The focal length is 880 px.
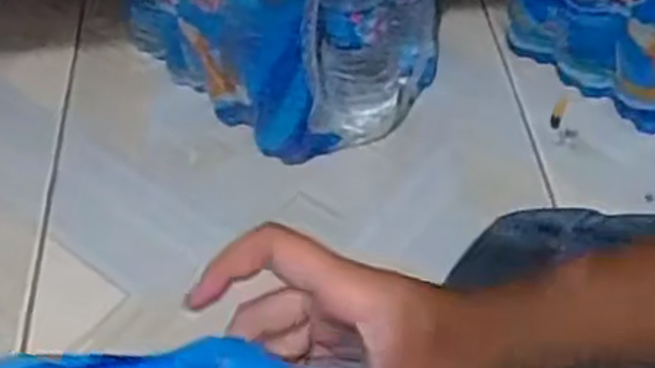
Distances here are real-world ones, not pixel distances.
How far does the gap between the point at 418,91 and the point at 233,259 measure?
42.7 cm

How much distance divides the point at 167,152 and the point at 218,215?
0.089 metres

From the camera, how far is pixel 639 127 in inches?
29.36

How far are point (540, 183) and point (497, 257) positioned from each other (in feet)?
0.910

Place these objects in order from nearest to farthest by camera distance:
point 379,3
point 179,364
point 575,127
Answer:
point 179,364
point 379,3
point 575,127

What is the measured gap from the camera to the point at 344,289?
1.244ft

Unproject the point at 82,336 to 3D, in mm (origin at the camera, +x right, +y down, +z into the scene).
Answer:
(-172, 107, 659)

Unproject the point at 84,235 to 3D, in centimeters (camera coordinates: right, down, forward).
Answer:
(-18.3, 3.8, 69.7)

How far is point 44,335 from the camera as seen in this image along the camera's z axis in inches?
25.85

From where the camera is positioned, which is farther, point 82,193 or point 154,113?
point 154,113

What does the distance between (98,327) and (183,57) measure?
24.0cm

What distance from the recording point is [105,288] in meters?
0.676

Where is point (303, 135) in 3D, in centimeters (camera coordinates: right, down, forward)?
(-1.9, -4.1, 72.8)

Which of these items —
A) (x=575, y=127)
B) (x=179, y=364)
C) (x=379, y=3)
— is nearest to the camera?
(x=179, y=364)

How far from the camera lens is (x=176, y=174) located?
737mm

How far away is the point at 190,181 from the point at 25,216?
0.418ft

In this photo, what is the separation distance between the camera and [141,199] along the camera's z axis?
0.717m

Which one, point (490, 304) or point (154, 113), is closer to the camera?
point (490, 304)

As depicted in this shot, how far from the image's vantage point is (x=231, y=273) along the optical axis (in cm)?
38.8

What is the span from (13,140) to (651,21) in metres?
0.534

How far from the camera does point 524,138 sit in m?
0.749

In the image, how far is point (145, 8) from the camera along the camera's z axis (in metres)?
0.772
